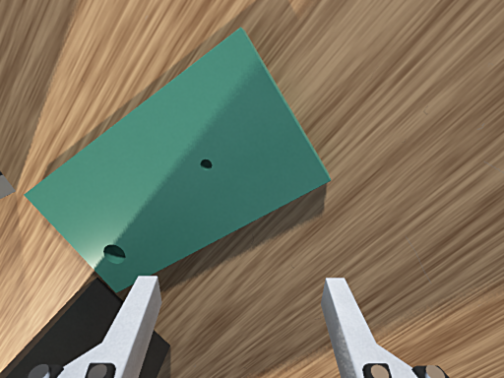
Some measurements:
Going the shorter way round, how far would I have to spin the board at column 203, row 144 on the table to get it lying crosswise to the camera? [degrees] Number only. 33
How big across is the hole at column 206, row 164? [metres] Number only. 0.008
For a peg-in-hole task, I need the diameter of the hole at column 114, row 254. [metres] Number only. 0.017
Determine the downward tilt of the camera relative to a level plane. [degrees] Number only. 67
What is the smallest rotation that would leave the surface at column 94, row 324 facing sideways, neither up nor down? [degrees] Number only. 0
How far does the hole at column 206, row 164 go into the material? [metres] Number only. 0.007
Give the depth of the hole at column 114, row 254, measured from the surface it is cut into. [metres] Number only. 0.011
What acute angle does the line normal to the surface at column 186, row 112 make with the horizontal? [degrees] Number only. 90
